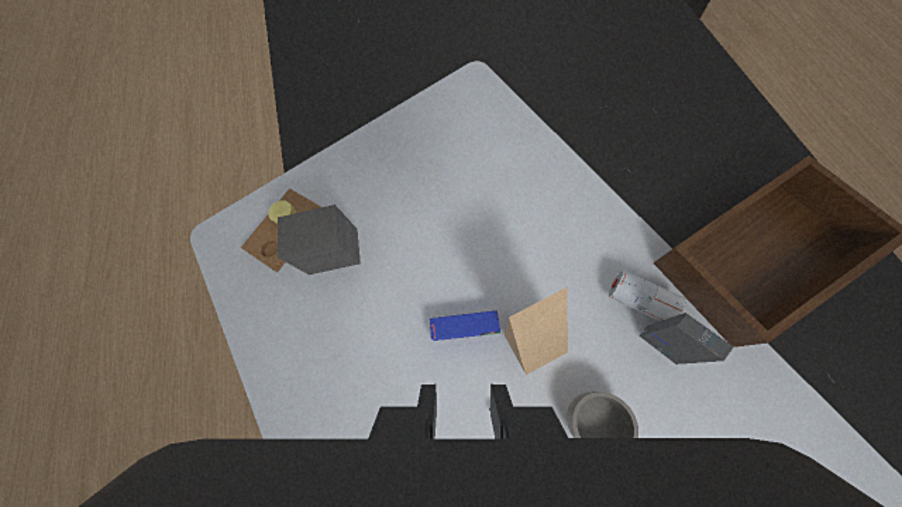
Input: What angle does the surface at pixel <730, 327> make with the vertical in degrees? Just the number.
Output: 0
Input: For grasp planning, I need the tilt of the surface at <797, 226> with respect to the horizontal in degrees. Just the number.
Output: 0
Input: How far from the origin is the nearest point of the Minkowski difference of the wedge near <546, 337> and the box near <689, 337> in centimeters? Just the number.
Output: 6.0
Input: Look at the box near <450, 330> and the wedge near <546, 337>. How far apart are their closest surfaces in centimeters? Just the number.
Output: 0.4
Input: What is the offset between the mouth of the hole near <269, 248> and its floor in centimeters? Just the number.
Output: 0.6
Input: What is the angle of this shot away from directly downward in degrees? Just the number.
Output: 21
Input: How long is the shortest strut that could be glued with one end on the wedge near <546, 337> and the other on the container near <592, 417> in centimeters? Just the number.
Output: 3.2
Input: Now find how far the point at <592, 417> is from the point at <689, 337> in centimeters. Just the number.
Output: 9.6
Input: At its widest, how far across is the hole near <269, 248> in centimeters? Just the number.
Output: 1.8
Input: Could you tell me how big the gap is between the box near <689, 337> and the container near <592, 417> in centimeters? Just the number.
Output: 5.6
